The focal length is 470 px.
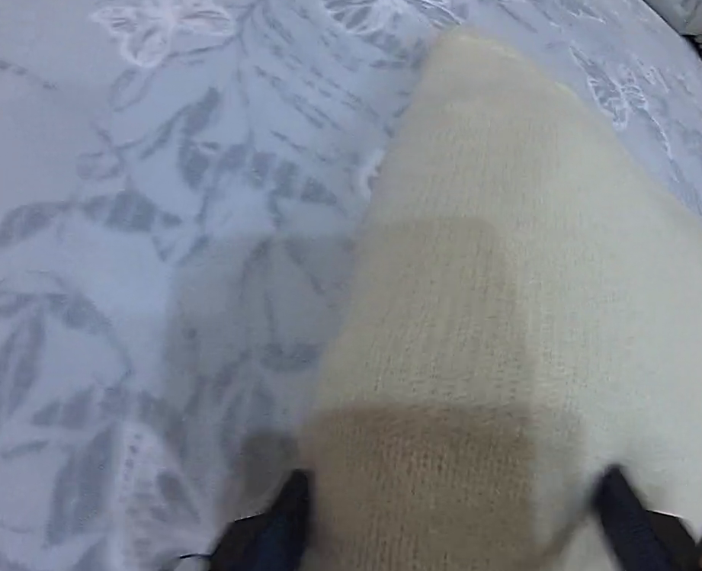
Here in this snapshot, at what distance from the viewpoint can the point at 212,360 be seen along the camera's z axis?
13.9 cm

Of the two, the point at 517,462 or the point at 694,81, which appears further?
the point at 694,81

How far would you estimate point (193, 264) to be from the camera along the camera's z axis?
0.148m

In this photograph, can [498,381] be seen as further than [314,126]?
No

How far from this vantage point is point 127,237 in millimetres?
143

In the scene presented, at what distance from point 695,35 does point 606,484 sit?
1.138 m

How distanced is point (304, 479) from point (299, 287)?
71 millimetres

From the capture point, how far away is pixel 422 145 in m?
0.150

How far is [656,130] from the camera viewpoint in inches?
14.83

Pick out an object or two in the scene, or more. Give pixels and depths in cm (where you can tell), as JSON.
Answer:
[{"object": "cream knitted garment", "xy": [531, 309]}, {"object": "pale blue butterfly-print cover", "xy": [74, 195], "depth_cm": 14.0}]

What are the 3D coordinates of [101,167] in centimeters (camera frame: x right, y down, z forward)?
(-9.0, -4.4, 14.8)

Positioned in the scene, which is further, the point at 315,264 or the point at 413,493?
the point at 315,264

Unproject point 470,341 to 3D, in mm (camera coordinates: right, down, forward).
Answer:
(26, 12, 100)

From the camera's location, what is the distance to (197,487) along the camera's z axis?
0.402 feet

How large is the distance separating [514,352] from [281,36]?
0.617 ft

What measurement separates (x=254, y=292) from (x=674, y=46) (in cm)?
90.2

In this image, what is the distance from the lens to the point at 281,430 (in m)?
0.139

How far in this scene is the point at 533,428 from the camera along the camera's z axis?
0.092 metres
